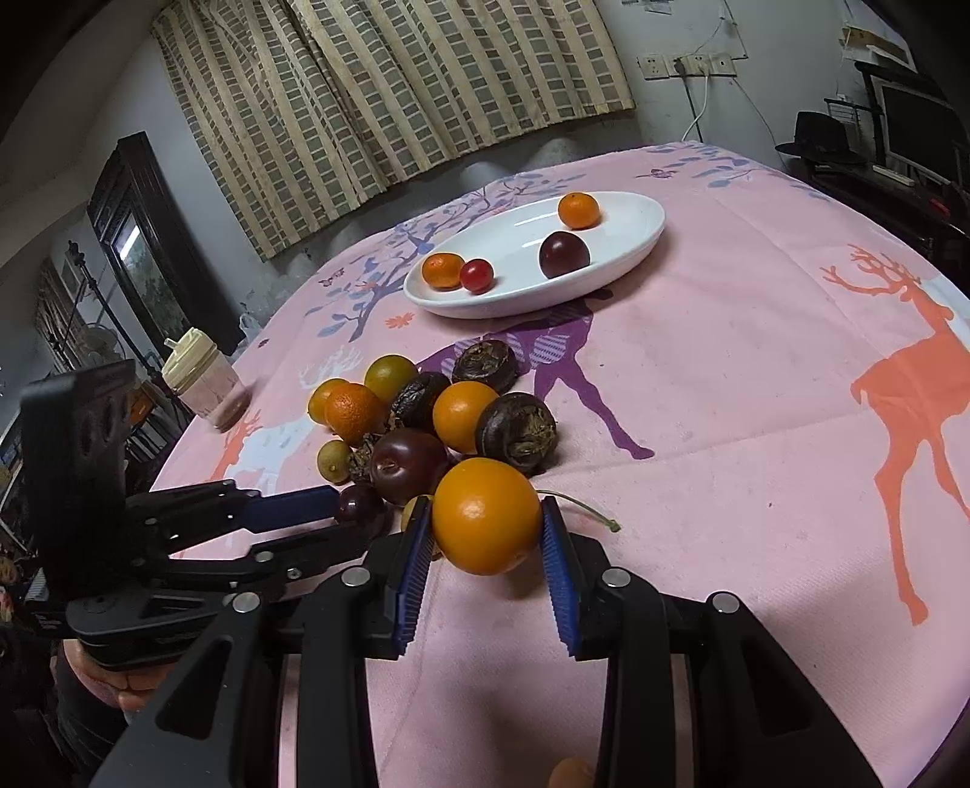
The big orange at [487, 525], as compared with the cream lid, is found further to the right in the image.
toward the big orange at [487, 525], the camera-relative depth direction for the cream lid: closer
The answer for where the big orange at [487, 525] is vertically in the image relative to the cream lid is down.
